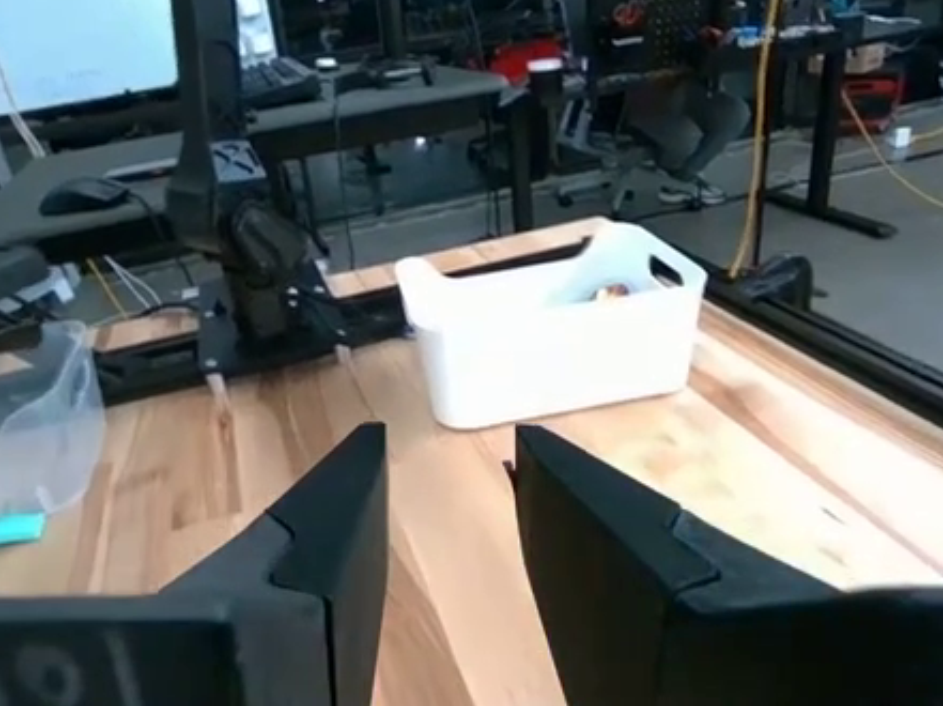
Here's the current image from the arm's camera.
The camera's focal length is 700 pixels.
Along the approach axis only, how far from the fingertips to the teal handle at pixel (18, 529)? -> around 253 mm
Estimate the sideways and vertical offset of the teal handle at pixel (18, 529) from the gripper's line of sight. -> 240 mm to the left, then 206 mm down
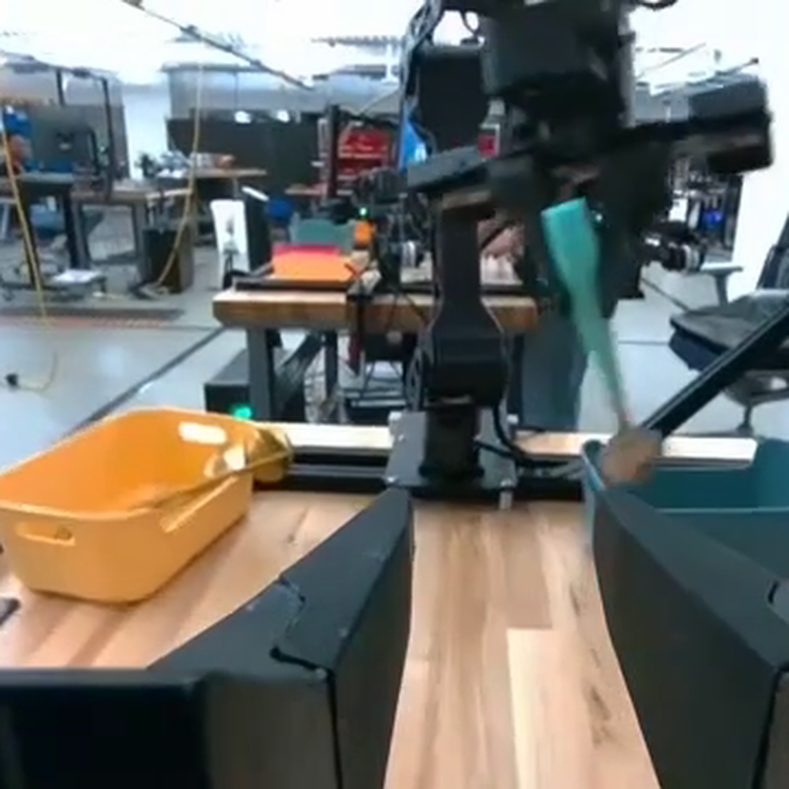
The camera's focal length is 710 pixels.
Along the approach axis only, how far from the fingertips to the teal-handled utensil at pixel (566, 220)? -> around 259 mm
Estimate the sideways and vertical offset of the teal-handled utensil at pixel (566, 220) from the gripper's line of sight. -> 47 mm to the right, then 20 mm up
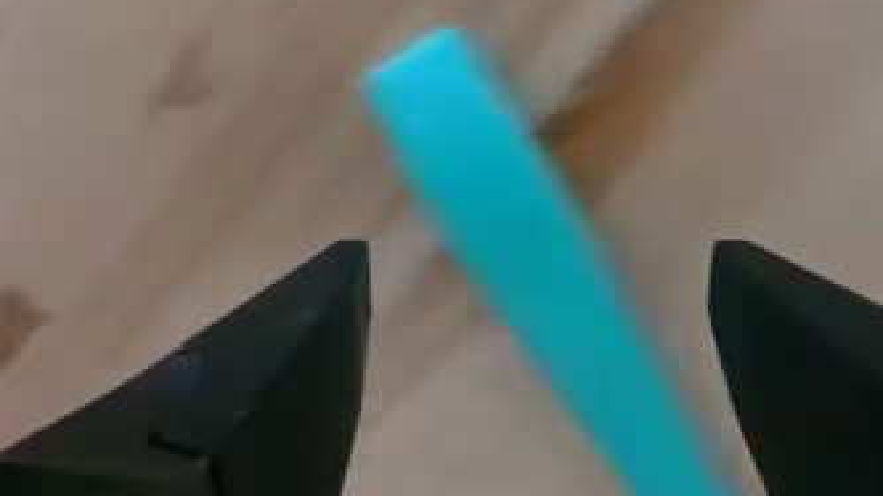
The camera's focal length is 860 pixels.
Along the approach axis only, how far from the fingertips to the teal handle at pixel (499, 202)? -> around 29 mm
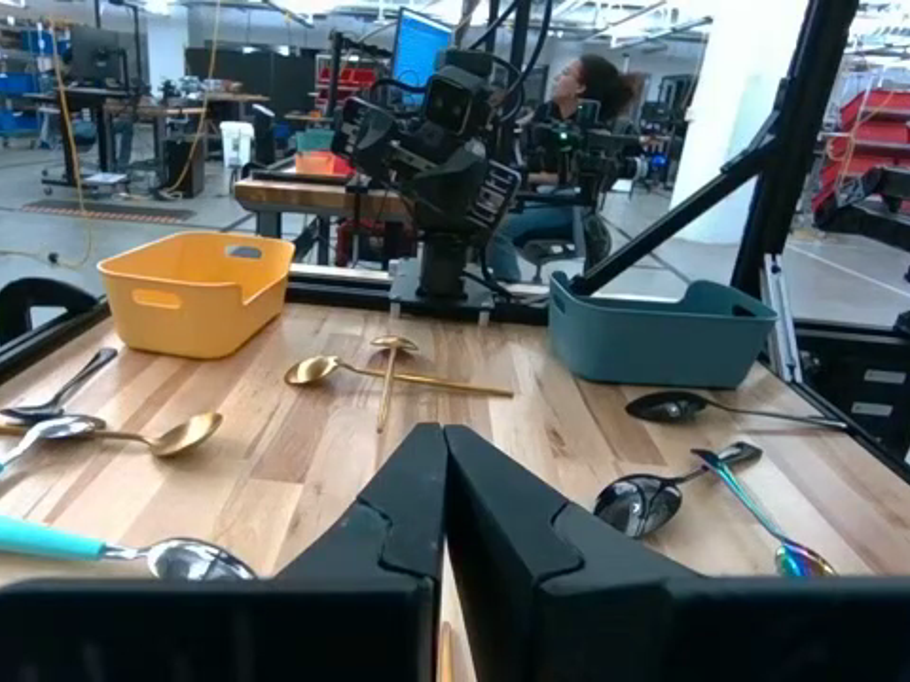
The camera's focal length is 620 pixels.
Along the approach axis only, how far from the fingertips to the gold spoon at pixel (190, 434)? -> around 288 mm
